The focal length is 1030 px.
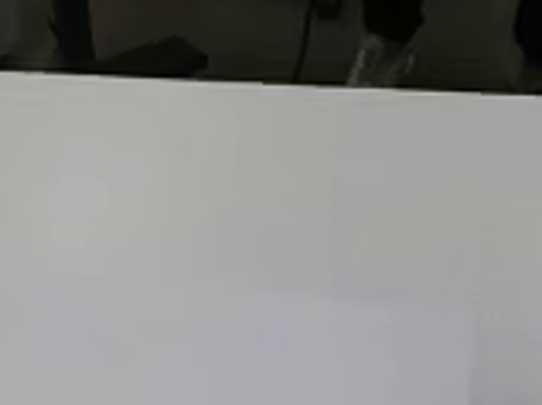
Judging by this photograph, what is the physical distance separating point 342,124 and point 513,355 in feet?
0.658

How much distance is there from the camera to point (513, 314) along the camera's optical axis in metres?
0.540

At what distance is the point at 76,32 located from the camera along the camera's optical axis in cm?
178.3

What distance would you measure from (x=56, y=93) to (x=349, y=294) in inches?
9.71

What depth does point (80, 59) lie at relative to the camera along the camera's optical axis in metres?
1.820

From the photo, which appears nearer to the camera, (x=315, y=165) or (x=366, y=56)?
(x=315, y=165)

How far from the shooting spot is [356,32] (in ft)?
7.031

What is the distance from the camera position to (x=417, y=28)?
1.959 meters

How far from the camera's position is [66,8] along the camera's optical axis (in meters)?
1.749

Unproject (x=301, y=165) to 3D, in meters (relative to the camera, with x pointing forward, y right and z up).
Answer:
(0.625, 0.018, 0.023)

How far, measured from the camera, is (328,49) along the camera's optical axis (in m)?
2.100

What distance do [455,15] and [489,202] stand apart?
62.83 inches

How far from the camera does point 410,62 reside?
6.528ft

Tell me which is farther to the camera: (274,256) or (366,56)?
(366,56)

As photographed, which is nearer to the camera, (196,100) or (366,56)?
(196,100)

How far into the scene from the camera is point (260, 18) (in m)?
2.152

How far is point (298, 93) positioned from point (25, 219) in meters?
0.191

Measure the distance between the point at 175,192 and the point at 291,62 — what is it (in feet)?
4.804

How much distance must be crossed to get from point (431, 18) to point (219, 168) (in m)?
1.579

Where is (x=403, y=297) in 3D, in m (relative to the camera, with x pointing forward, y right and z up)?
(0.548, 0.070, -0.051)

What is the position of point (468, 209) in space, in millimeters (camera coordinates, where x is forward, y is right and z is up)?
(598, 115, -4)
